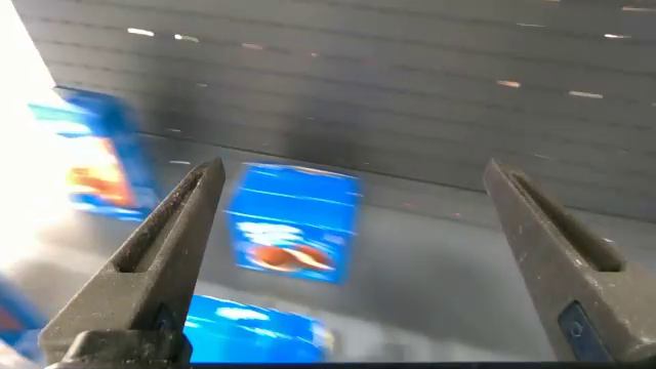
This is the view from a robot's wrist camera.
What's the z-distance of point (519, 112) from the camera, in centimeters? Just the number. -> 34.0
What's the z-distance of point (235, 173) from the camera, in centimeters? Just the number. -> 46.4
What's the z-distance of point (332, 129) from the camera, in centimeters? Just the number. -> 39.5
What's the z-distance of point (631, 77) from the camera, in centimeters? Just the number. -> 30.2
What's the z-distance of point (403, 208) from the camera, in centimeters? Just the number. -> 45.0
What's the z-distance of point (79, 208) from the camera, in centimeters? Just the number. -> 40.7
